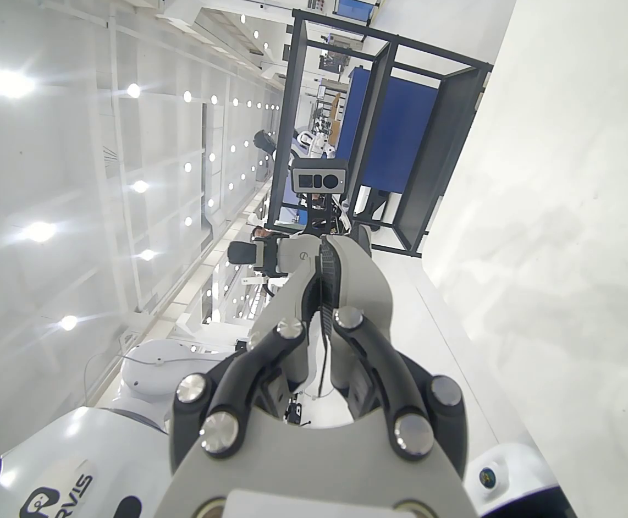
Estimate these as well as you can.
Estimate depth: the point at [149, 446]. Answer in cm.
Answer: About 31.2 cm.
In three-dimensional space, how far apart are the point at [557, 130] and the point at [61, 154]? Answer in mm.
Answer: About 4437 mm.
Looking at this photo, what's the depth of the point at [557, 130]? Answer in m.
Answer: About 0.298 m.
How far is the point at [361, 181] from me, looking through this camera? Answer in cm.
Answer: About 117.2 cm.
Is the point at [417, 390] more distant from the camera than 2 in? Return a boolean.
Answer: True
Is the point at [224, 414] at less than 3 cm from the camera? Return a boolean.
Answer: False
